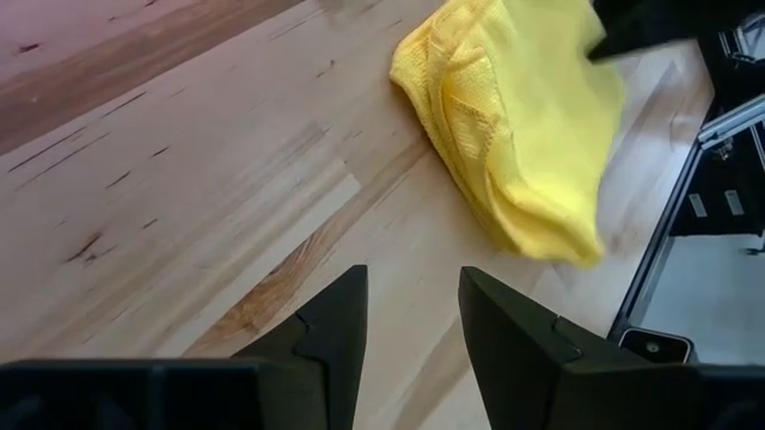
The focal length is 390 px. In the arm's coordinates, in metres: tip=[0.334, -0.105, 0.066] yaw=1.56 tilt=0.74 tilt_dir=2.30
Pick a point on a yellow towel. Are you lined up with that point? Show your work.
Yellow towel: pixel (516, 102)
Where the gripper would land, going straight down: (303, 279)
Error right in the picture ≈ 0.124 m
Error up in the picture ≈ 0.106 m
Picture right, in the arm's axes = (cos(yaw), sin(yaw)) = (cos(1.56), sin(1.56)) = (0.011, 1.000)
Picture up, in the arm's axes = (-sin(yaw), cos(yaw)) = (-1.000, 0.011)
Move = error right * picture right + error up * picture up = 0.124 * (0.011, 1.000) + 0.106 * (-1.000, 0.011) = (-0.105, 0.125) m
Goal = tip + move = (0.334, -0.105) + (-0.105, 0.125) = (0.229, 0.020) m
Distance to move = sqrt((-0.105)^2 + 0.125^2) = 0.163 m
Lined up (within 0.02 m)? 0.163 >= 0.02, so no
